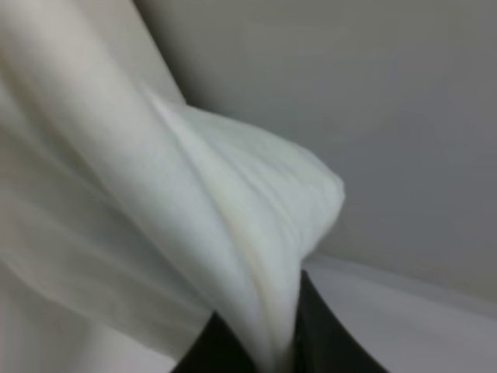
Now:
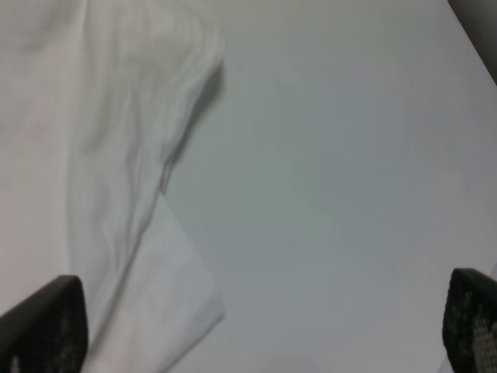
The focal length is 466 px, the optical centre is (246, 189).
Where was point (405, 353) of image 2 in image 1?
out of view
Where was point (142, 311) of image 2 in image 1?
out of view
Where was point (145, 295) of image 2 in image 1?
out of view
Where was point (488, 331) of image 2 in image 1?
on the gripper
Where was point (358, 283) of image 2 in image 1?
out of view
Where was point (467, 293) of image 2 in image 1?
on the gripper
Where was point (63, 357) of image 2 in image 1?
on the gripper
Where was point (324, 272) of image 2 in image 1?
out of view
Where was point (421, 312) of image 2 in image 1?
out of view
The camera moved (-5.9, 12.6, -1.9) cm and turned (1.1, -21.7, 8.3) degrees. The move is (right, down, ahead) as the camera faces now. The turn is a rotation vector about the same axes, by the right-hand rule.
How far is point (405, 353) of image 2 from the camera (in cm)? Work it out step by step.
Match in image 1: out of view, so can't triangulate
Depth by eye ≈ 40.9 cm
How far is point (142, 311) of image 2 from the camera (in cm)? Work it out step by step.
Match in image 1: out of view, so can't triangulate
Depth by eye ≈ 28.1 cm
